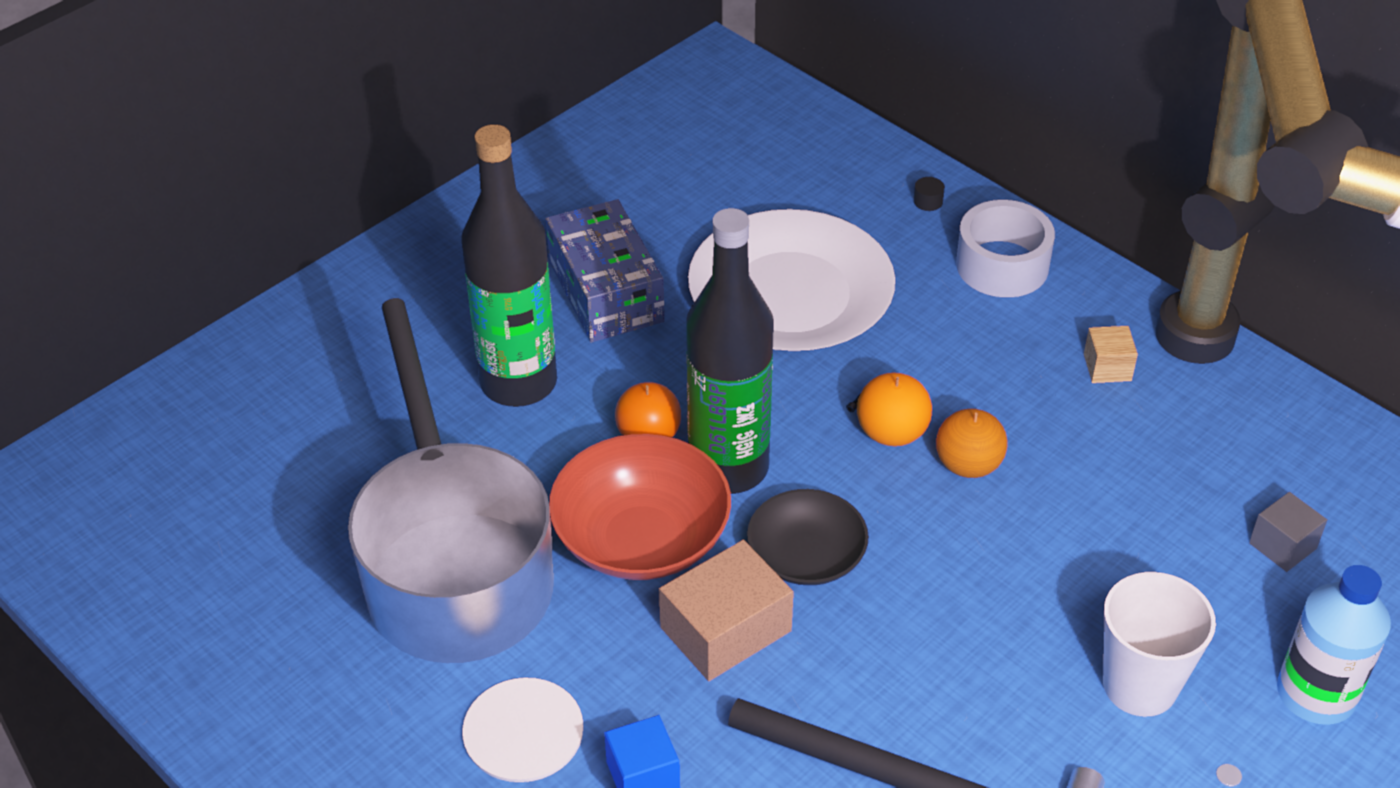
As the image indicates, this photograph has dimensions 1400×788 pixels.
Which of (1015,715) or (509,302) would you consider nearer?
(1015,715)

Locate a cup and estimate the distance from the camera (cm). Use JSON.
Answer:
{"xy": [1156, 630], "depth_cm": 159.3}

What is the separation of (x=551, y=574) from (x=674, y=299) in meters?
0.389

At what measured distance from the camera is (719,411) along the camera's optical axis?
1668 millimetres

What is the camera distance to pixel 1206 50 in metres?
1.861

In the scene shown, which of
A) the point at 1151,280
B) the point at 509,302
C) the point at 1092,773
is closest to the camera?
the point at 1092,773

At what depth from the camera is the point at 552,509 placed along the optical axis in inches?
65.81

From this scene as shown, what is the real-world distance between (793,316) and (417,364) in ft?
1.316

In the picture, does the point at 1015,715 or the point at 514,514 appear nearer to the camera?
the point at 1015,715

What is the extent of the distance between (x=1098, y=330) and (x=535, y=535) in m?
0.583

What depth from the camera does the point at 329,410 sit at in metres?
1.823

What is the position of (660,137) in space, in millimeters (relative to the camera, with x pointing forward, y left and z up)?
(2107, 44, 285)

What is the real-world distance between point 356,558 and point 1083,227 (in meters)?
0.952

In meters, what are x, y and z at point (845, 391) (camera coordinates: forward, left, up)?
(1.837, -0.141, 0.002)

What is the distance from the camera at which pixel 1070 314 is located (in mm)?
1909

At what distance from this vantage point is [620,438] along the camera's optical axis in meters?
1.729

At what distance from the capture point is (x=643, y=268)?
6.131 ft

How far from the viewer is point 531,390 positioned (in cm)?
181.4

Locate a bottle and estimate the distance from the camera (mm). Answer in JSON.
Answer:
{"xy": [731, 361], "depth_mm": 1621}
